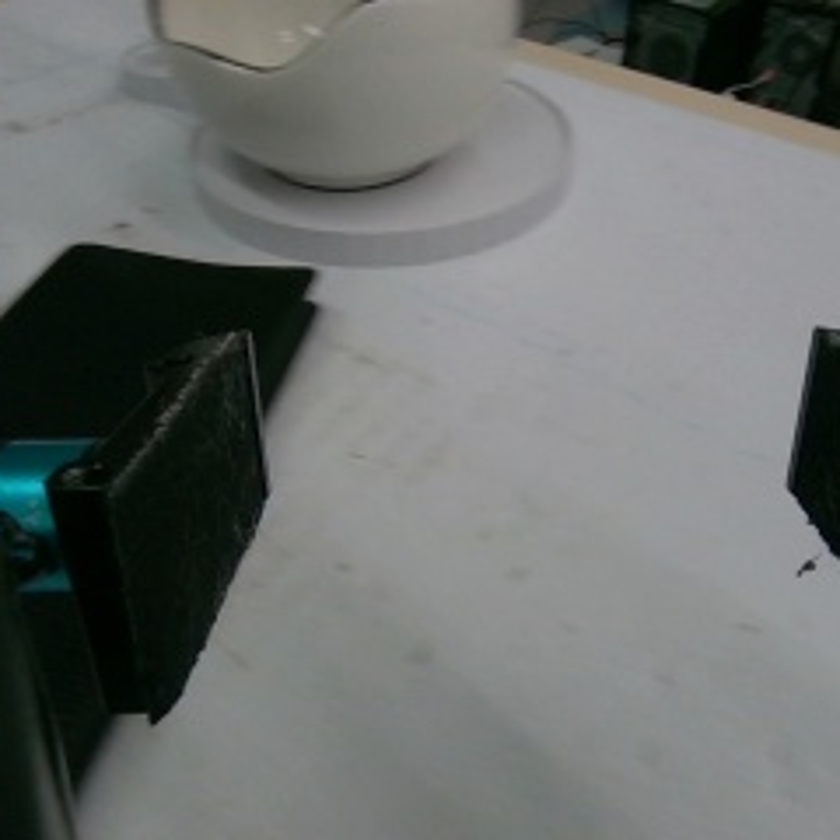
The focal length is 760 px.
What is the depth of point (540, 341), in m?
0.26
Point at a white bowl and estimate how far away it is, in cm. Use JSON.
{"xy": [341, 89], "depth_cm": 24.7}
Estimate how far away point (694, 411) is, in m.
0.23
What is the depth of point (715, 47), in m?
1.42
